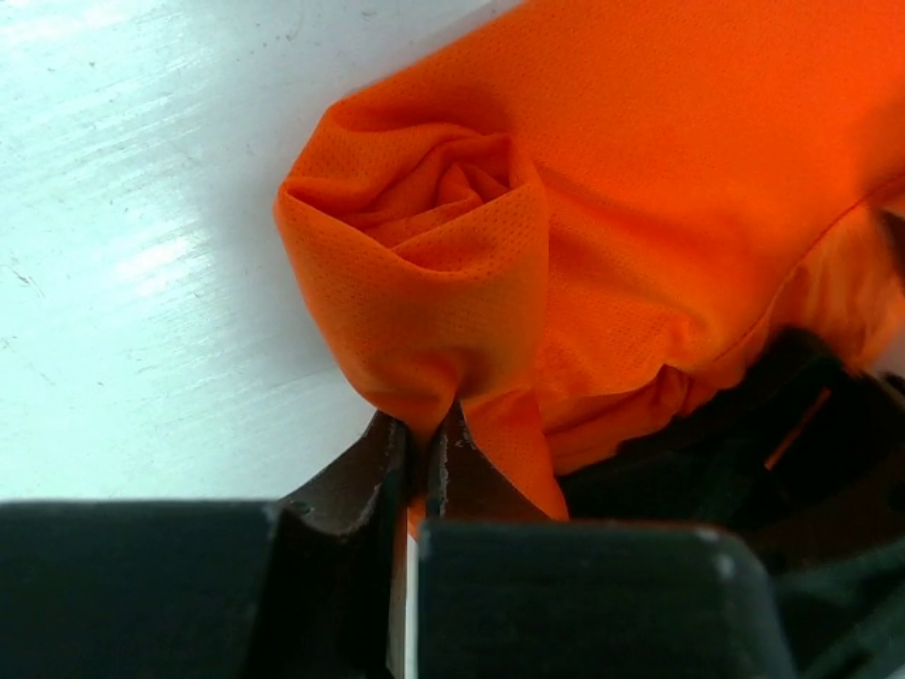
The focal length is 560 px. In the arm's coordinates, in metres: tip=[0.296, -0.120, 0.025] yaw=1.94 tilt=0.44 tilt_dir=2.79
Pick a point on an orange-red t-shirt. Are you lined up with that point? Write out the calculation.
Orange-red t-shirt: pixel (679, 184)
Going straight down, the gripper lands at: (414, 374)
Gap right in the image ≈ 0.074 m
Gap up in the image ≈ 0.052 m
Image right, in the arm's axes = (cos(yaw), sin(yaw)) = (cos(1.94), sin(1.94)) = (-0.361, 0.933)
Image up, in the arm's axes = (-sin(yaw), cos(yaw)) = (-0.933, -0.361)
Move = gap right × image right + gap up × image up = 0.074 × (-0.361, 0.933) + 0.052 × (-0.933, -0.361) = (-0.075, 0.050) m
New position = tip + move = (0.296, -0.120) + (-0.075, 0.050) = (0.221, -0.070) m
Length of the move = √((-0.075)² + 0.050²) = 0.090 m
Lined up (within 0.02 m)? 0.090 ≥ 0.02, so no
